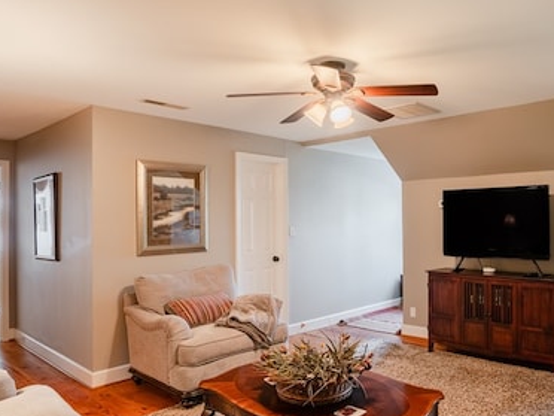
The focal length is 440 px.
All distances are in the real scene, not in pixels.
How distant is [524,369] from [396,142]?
2.63 meters

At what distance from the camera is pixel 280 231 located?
5.47 m

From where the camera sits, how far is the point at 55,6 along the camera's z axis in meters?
2.33

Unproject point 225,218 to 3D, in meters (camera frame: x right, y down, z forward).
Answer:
(-0.52, 0.12, 4.97)

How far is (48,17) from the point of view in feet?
8.02

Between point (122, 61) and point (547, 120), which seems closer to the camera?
point (122, 61)

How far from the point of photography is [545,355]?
3.62 metres

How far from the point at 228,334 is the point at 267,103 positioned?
6.50ft

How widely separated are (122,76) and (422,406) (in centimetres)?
289

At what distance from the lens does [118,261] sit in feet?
14.0

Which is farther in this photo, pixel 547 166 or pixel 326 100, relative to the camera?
pixel 547 166

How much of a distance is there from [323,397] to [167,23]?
6.76 ft

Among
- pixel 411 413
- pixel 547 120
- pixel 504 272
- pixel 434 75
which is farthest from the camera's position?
pixel 504 272

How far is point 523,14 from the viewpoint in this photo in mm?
2077

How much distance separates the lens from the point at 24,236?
5.67 m

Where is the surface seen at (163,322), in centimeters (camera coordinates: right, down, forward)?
(-86, 90, 364)

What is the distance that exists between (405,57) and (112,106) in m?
2.68

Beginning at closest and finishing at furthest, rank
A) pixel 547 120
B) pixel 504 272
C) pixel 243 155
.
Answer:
pixel 547 120, pixel 504 272, pixel 243 155

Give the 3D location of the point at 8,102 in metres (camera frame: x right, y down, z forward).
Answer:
(-2.20, -0.88, 4.16)

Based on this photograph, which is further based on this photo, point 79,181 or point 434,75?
point 79,181

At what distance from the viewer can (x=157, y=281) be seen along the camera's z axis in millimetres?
4096

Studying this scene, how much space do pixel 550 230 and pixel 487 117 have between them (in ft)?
4.30

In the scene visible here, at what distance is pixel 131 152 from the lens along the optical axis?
14.3 feet
